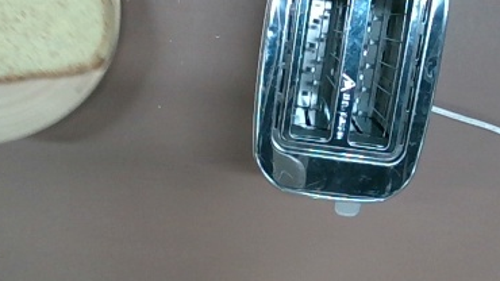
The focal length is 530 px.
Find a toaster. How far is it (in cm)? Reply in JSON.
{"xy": [356, 16], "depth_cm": 44.4}
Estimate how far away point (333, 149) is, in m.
0.467
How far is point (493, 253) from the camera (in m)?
0.682
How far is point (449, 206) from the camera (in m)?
0.667
